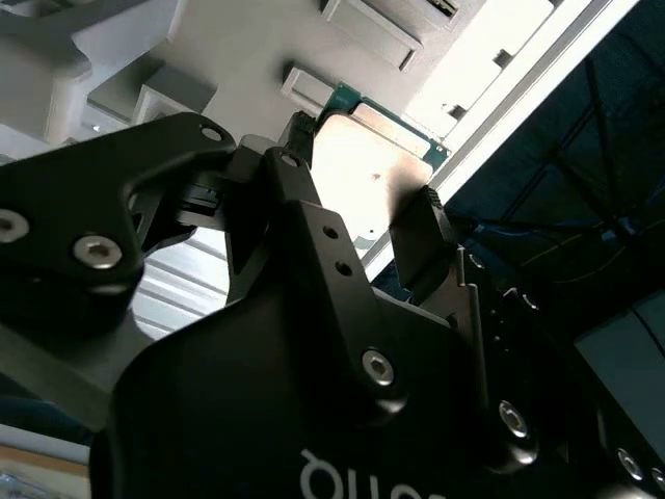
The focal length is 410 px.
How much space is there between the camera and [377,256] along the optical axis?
1.138ft

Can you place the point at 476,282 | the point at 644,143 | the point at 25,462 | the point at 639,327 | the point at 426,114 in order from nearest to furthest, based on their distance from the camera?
1. the point at 476,282
2. the point at 426,114
3. the point at 25,462
4. the point at 639,327
5. the point at 644,143

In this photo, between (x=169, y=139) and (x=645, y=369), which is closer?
(x=169, y=139)

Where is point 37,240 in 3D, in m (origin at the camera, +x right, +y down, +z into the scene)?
(-0.043, -0.001, 0.060)

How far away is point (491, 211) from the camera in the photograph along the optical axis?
4.204 ft

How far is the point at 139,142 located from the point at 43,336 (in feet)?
0.153

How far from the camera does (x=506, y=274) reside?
4.738ft

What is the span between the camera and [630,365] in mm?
1089

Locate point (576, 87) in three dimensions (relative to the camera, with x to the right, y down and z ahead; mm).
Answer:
(630, -411, 1044)

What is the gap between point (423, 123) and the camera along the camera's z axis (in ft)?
0.901

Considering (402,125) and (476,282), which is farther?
(402,125)

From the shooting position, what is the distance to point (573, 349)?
0.111 metres

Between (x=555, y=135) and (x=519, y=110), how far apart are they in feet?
3.334

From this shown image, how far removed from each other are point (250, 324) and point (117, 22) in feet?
0.482

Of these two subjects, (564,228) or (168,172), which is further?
(564,228)

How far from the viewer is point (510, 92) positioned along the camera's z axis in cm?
26.1

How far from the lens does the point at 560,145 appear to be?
1.141 metres

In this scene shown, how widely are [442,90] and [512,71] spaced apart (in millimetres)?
43

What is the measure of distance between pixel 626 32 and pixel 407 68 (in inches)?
42.55

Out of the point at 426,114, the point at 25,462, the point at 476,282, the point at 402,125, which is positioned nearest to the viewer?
the point at 476,282

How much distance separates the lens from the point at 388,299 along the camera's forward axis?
96mm

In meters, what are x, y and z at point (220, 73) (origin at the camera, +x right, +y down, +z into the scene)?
(-0.066, -0.105, 0.247)

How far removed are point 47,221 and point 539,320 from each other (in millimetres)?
117
